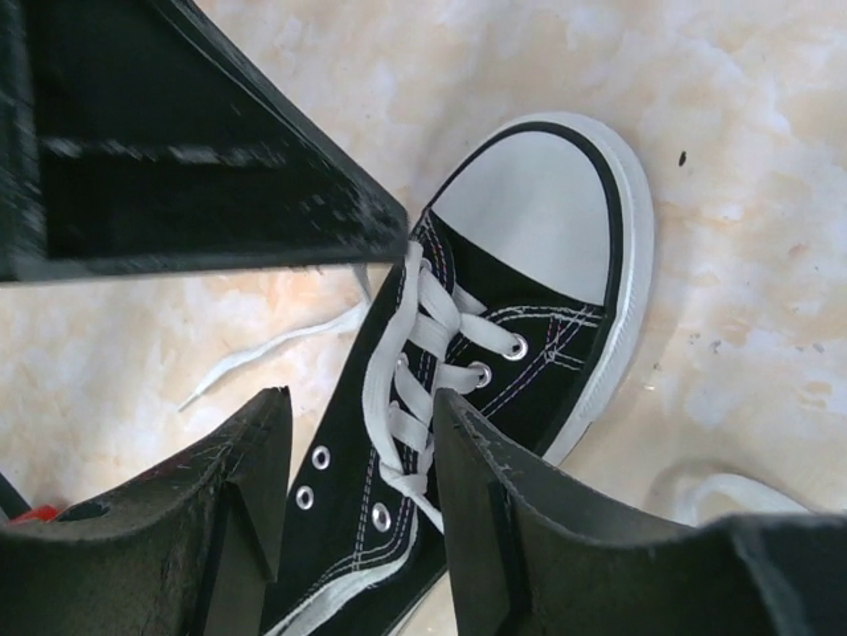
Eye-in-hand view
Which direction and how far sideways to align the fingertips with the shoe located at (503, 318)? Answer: right by 4.7 cm
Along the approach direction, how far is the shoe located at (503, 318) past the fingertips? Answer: 4.2 cm
